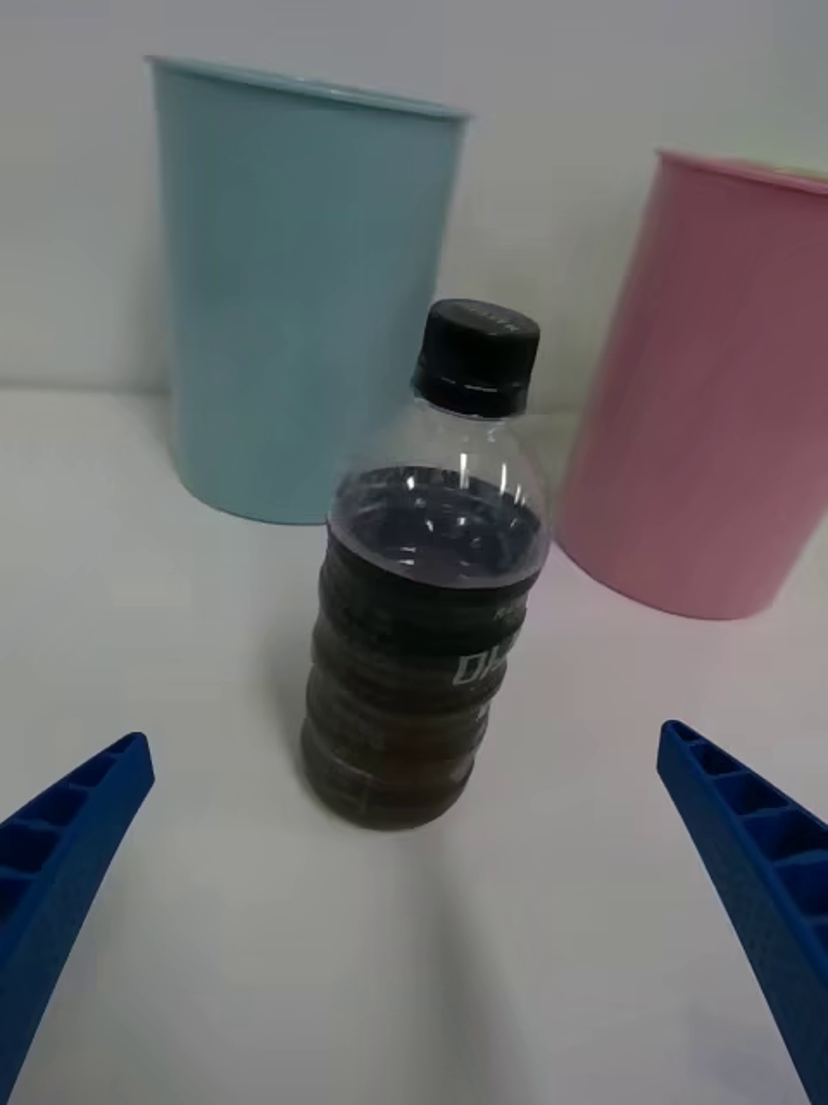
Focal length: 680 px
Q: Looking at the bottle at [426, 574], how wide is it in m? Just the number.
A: 0.062
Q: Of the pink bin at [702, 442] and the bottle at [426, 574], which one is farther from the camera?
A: pink bin
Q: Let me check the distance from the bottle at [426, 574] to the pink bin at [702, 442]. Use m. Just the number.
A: 0.222
